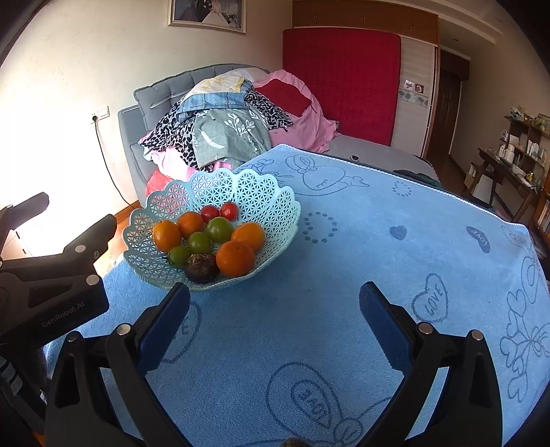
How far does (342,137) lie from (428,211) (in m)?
1.91

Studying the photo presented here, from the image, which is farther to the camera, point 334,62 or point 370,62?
point 334,62

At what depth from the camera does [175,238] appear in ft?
0.78

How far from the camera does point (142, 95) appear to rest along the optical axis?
3.501 feet

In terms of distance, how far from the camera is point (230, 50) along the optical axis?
1752mm

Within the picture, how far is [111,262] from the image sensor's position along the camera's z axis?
1.03 m

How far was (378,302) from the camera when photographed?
3.41 inches

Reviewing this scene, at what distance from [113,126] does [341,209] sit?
1705mm

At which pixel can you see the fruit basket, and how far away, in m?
[275, 199], 0.284 m

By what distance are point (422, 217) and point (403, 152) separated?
1987 mm

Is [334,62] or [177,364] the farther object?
[334,62]

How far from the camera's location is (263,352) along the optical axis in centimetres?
16.6

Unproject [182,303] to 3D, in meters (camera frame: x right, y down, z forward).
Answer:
(-0.047, 0.041, 0.098)

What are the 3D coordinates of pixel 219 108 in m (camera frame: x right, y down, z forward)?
(-0.272, -0.601, 0.948)

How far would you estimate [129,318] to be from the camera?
176 millimetres

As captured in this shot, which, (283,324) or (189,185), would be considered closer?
(283,324)

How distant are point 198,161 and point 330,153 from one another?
105.9 cm

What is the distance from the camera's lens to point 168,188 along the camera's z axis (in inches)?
11.30
